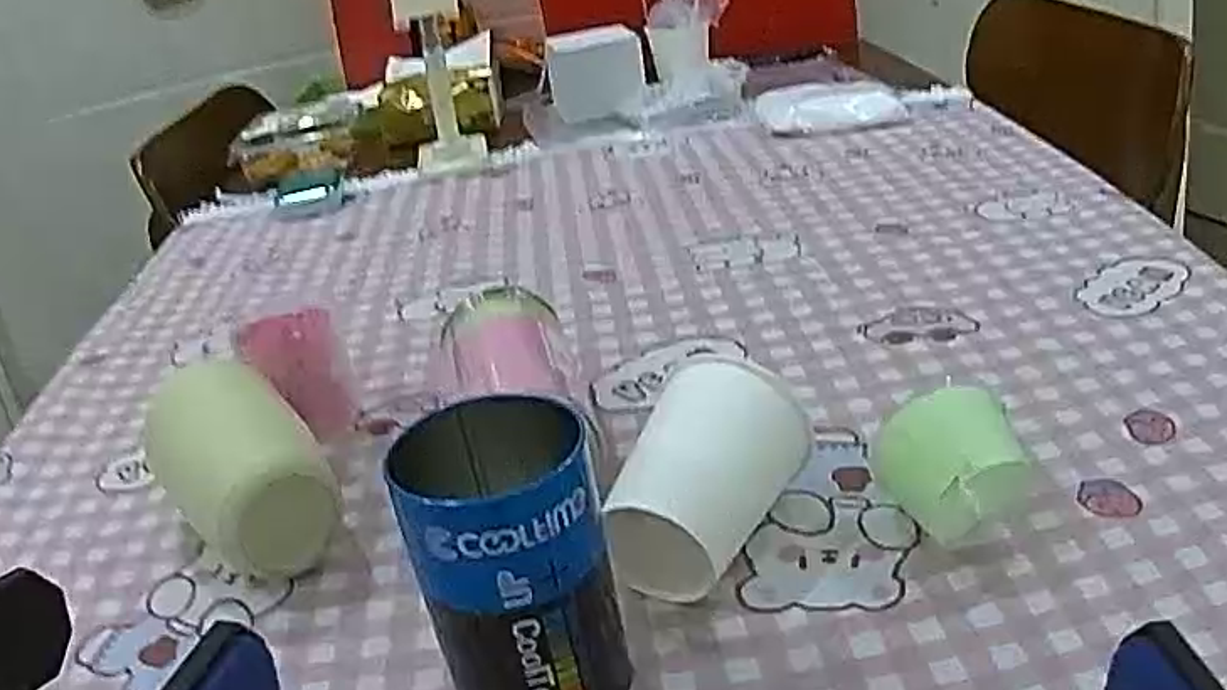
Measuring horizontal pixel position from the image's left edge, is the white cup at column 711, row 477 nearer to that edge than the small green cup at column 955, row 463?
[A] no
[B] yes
B
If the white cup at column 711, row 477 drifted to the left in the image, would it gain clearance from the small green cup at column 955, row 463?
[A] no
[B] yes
B
